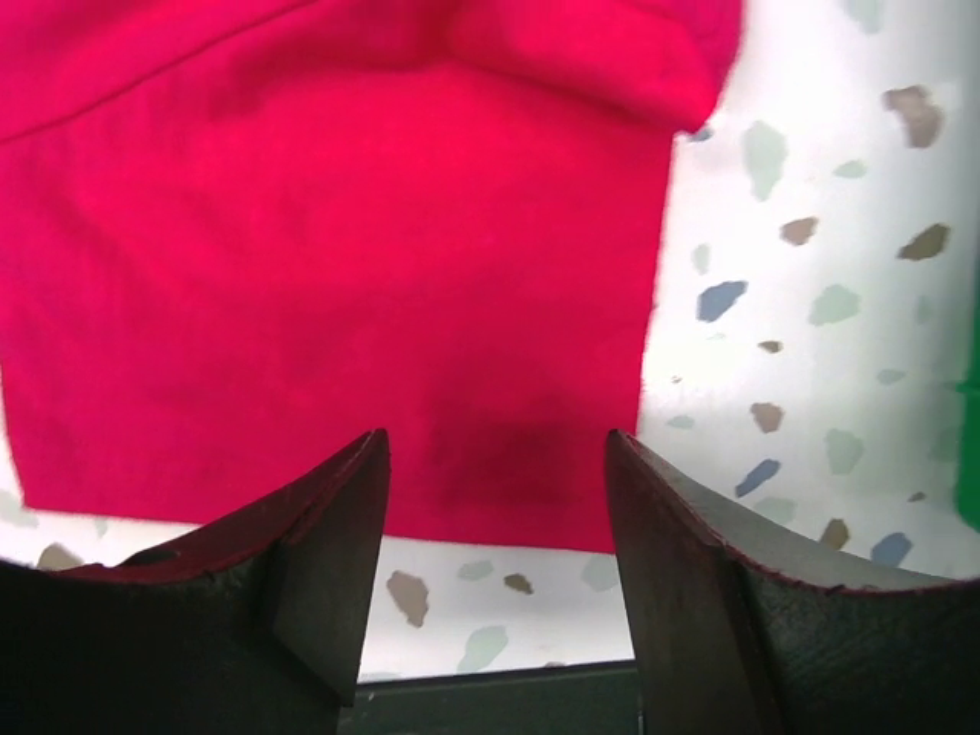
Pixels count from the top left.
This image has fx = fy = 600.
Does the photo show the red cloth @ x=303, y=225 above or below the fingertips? In the photo, the red cloth @ x=303, y=225 is above the fingertips.
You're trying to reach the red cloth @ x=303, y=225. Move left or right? Left, I think.
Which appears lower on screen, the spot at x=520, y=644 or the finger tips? In the shot, the spot at x=520, y=644 appears lower than the finger tips.
